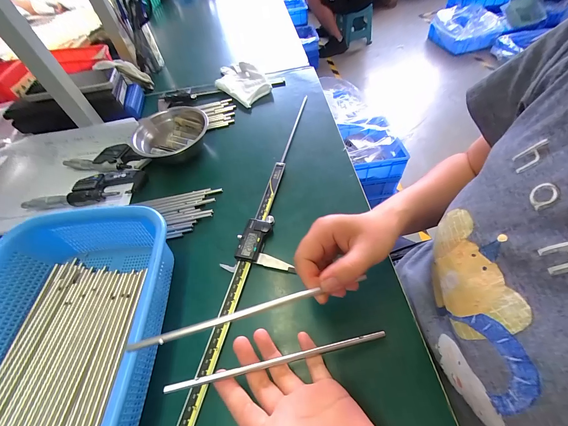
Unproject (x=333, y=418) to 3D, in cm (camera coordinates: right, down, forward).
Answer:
(3.6, 15.0, 19.0)

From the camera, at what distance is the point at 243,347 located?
234 mm

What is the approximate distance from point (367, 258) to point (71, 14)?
1343 millimetres

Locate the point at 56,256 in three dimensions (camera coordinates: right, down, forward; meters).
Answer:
(-0.296, 0.057, 0.337)

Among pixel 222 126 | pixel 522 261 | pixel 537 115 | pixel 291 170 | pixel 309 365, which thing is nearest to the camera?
pixel 522 261

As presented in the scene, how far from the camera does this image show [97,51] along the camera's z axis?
0.607 metres

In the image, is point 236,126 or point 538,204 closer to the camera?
point 538,204

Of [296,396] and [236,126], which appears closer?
[296,396]

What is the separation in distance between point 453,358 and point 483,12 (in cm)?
245.3

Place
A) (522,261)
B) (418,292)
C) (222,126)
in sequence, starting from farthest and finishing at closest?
1. (222,126)
2. (418,292)
3. (522,261)

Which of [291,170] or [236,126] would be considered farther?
[236,126]

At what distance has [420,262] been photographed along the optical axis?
1.151 feet

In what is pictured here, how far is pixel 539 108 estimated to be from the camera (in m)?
0.186

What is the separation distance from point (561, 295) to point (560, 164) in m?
0.080

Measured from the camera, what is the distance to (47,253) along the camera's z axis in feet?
1.082

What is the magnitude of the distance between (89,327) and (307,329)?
232mm

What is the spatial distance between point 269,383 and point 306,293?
0.084 m

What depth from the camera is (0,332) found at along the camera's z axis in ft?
0.953

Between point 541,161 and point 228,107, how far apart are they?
48.3 cm

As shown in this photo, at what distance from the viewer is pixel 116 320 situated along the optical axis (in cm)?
27.3

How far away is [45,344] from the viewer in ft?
0.899

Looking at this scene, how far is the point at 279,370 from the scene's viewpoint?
229mm

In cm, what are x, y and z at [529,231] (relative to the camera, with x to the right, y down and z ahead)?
(15.5, 1.2, 16.3)
